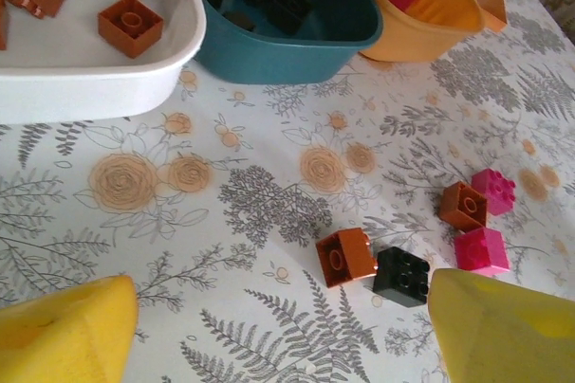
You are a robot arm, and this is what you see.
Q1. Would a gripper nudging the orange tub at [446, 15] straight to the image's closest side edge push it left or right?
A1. right

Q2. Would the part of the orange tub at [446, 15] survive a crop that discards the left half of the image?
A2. yes

